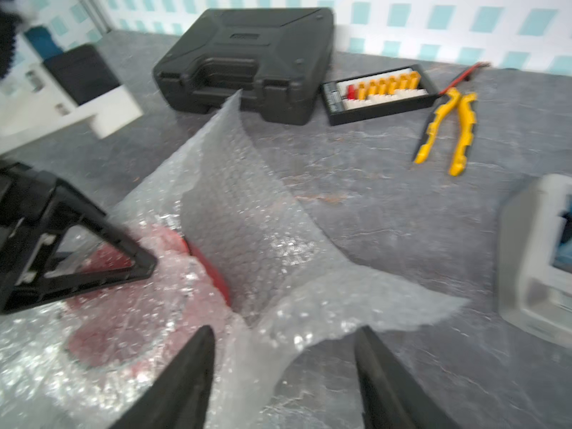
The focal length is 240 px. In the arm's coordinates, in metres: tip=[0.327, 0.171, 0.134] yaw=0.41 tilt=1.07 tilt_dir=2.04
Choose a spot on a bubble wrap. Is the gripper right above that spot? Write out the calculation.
Bubble wrap: at (47, 379)
Where the gripper would land: (305, 367)
Gap right in the image ~ -0.158 m
Gap up in the image ~ -0.010 m
Image right, in the arm's axes = (cos(yaw), sin(yaw)) = (cos(0.41), sin(0.41)) = (0.917, 0.399)
Image up, in the arm's axes = (-sin(yaw), cos(yaw)) = (-0.399, 0.917)
Move = gap right * image right + gap up * image up = -0.158 * (0.917, 0.399) + (-0.010) * (-0.399, 0.917) = (-0.141, -0.072) m
Target = tip + move = (0.327, 0.171) + (-0.141, -0.072) = (0.186, 0.099) m
Distance to move = sqrt((-0.141)**2 + (-0.072)**2) = 0.158 m
Lined up (within 0.02 m)? 0.158 >= 0.02, so no
